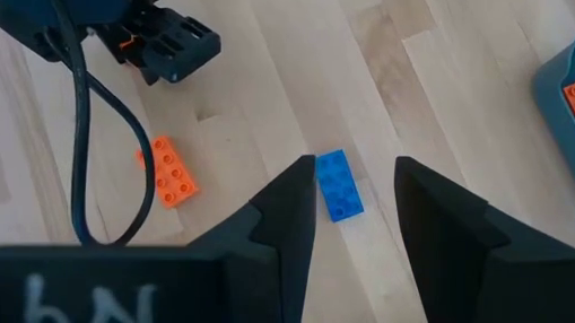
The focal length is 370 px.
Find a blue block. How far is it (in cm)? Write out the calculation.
Pixel: (334, 176)
Edges: (327, 154), (348, 217)
Apparent size = √((348 − 327)² + (217 − 154)²) = 66 px
Real size ≈ 6.4 cm
Depth = focal length × real size / apparent size = 370 × 6.4 / 66 = 35.9 cm
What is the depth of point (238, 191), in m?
0.364
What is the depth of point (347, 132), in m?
0.386
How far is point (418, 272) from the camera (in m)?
0.090
